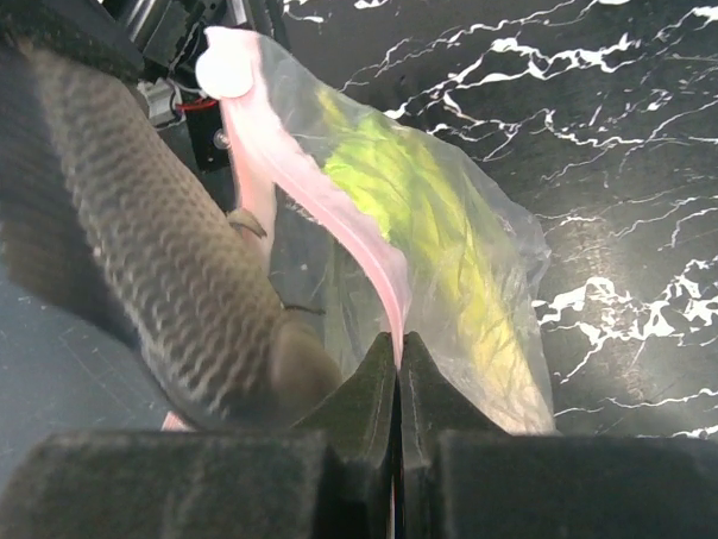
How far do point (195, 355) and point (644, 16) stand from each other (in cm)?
43.5

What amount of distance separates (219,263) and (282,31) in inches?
16.04

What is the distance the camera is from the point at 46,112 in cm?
13.2

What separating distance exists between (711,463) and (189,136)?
53.3cm

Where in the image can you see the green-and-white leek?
(411, 185)

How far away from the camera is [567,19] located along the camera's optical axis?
1.346 feet

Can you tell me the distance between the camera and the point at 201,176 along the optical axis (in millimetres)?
508

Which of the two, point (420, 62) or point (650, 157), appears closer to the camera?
point (650, 157)

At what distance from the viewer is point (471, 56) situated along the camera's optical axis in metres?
0.43

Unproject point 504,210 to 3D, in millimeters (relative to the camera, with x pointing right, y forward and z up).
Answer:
(122, 422, 50)

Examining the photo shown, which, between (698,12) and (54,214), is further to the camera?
(698,12)

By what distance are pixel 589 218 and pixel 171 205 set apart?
350 mm

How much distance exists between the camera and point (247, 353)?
0.14m

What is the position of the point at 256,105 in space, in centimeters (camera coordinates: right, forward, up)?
(-3.1, 15.9, 4.9)

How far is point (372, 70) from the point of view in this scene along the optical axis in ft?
1.51

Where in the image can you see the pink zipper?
(304,161)

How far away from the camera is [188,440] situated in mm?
35

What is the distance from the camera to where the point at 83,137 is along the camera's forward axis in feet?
0.45

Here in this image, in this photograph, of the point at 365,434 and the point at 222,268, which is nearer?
the point at 365,434
